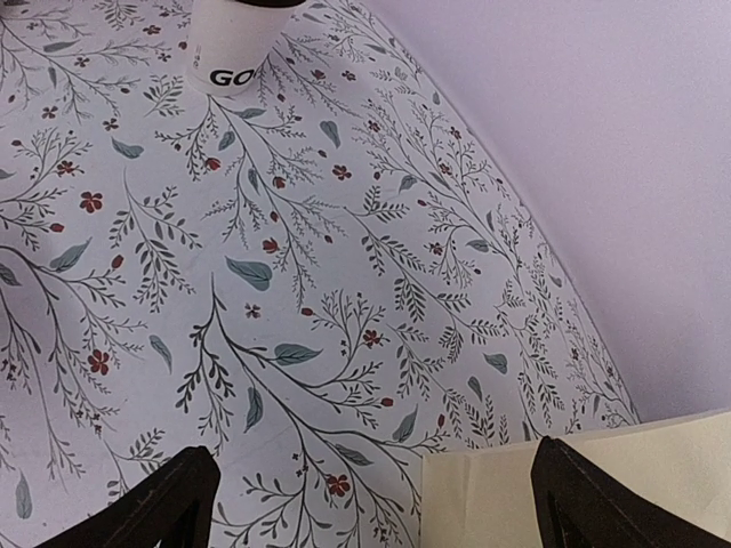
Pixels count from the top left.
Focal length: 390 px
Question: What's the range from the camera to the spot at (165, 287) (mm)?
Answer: 217 mm

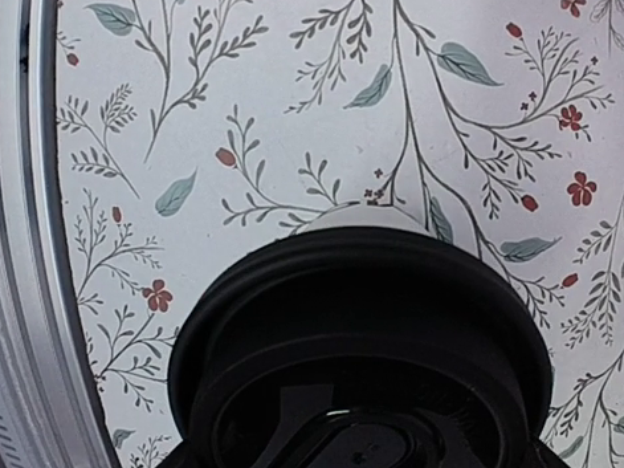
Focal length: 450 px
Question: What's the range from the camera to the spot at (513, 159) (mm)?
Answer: 195 mm

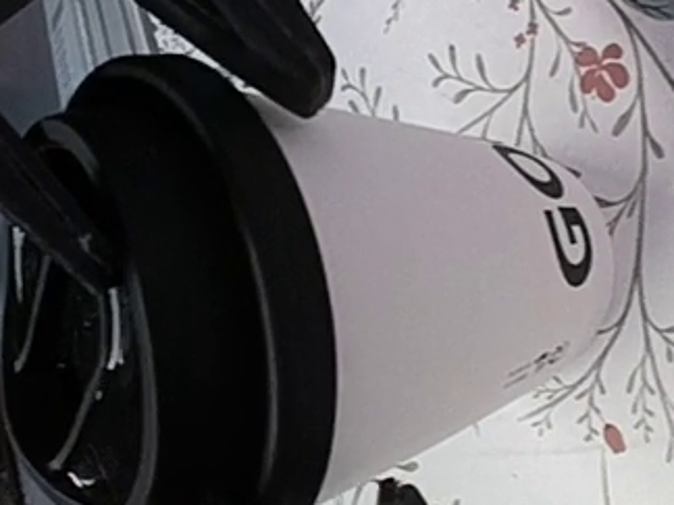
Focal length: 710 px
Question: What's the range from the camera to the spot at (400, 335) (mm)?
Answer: 103 mm

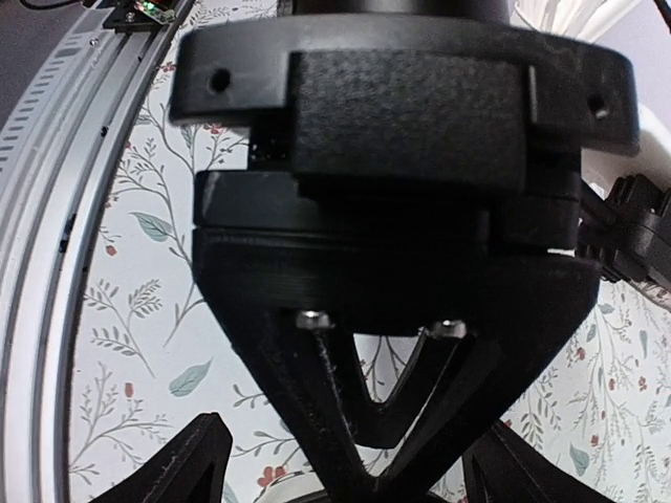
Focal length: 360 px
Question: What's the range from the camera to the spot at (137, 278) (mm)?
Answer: 175 mm

